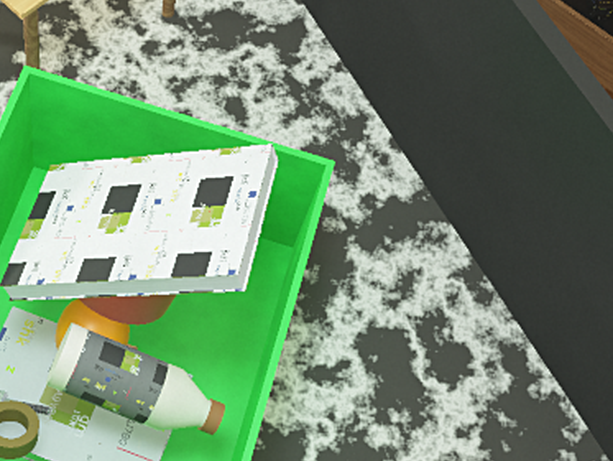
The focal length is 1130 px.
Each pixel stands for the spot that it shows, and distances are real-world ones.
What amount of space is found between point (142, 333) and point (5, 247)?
16.6 cm

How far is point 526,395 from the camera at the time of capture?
3.813ft

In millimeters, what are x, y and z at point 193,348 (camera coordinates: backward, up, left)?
(-1112, -117, 112)

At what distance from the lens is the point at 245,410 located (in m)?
1.093

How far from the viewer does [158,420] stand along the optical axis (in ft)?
3.155

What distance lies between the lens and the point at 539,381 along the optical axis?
3.848 ft

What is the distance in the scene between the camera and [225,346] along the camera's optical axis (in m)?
1.120

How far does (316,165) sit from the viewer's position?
1047mm

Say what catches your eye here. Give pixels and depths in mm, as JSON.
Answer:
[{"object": "bottle", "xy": [130, 384], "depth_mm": 949}]

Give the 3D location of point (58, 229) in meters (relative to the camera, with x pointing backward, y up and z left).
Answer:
(-0.971, 0.001, 0.216)

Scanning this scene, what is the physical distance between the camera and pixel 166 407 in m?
0.957

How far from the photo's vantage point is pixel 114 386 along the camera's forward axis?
94.6 cm
